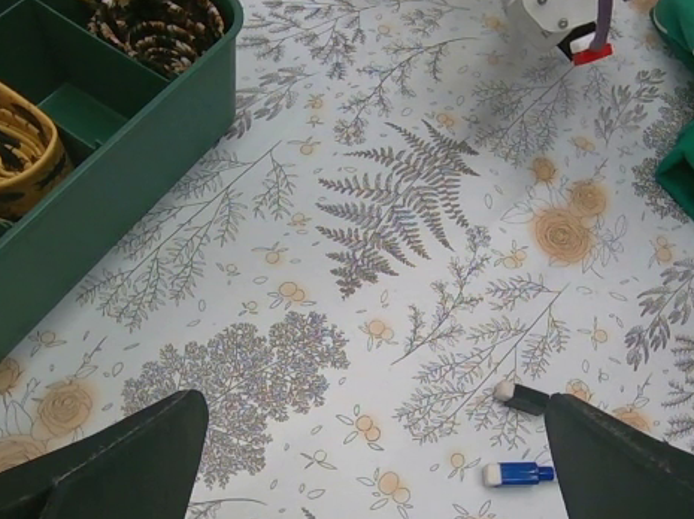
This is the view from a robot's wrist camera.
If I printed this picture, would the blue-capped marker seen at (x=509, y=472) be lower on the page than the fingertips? yes
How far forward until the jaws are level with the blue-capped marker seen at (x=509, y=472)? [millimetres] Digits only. 71
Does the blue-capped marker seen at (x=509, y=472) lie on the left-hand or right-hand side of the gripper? right
